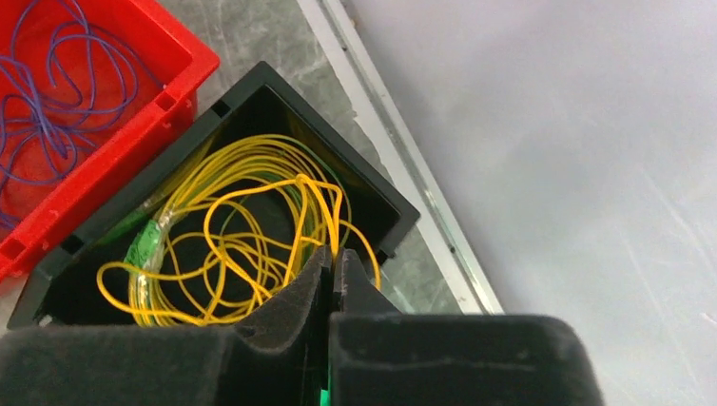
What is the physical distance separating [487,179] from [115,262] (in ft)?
0.843

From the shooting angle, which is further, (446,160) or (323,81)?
(446,160)

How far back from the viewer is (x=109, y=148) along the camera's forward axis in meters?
0.183

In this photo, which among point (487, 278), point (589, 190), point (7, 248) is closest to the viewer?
point (7, 248)

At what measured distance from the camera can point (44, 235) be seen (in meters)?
0.171

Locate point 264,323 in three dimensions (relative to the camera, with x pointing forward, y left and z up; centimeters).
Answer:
(8.0, 1.8, -2.4)

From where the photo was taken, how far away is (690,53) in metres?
0.175

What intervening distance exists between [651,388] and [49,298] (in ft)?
1.221

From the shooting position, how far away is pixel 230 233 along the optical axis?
0.263 meters

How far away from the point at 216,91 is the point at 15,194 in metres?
0.130

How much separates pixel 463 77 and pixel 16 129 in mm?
279

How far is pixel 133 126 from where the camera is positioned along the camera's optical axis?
0.188 metres

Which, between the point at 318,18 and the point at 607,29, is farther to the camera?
the point at 318,18

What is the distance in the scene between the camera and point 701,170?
0.637ft

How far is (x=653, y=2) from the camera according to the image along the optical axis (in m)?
0.177

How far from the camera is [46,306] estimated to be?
190mm

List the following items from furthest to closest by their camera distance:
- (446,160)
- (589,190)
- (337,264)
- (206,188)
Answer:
(446,160)
(589,190)
(206,188)
(337,264)

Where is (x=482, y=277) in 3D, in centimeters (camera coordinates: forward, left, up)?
(36.0, -10.8, -6.5)

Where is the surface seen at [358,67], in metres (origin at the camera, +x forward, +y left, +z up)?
(0.345, 0.001, 0.113)

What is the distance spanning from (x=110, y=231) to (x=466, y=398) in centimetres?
19.2

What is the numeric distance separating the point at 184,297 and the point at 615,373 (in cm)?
31.3

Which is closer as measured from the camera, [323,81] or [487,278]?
[323,81]

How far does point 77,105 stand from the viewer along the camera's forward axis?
23.6 centimetres
